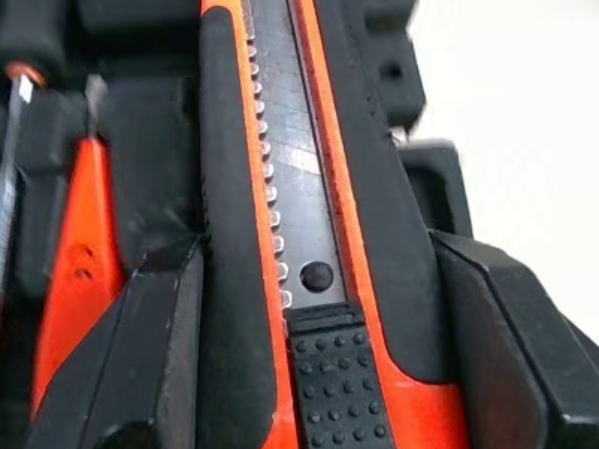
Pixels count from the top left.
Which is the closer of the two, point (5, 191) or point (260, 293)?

Point (260, 293)

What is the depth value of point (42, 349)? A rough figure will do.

11 centimeters

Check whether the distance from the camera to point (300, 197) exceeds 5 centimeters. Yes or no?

Yes

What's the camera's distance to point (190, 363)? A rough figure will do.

8 centimeters

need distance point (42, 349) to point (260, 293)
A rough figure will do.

5 centimeters

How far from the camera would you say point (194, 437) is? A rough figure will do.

8 centimeters

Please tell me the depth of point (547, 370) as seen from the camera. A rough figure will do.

6 centimeters

